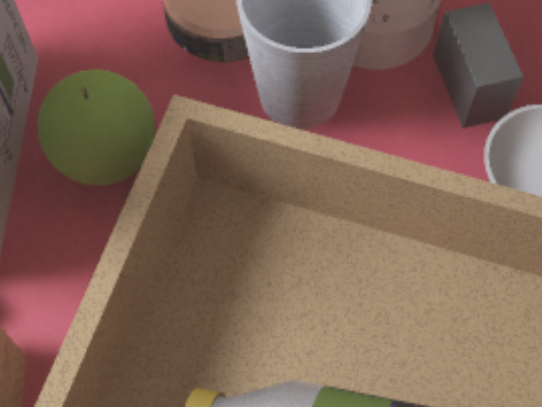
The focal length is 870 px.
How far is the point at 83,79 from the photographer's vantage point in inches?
21.35

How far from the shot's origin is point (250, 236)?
562 mm

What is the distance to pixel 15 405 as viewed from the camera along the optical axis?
0.501 meters

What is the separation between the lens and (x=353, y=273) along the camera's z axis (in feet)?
1.802

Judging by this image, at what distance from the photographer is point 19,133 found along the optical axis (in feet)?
1.940

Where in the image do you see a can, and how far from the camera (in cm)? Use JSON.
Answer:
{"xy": [208, 1], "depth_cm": 61.0}

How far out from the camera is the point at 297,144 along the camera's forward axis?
0.509 meters

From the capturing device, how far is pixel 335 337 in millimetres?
529
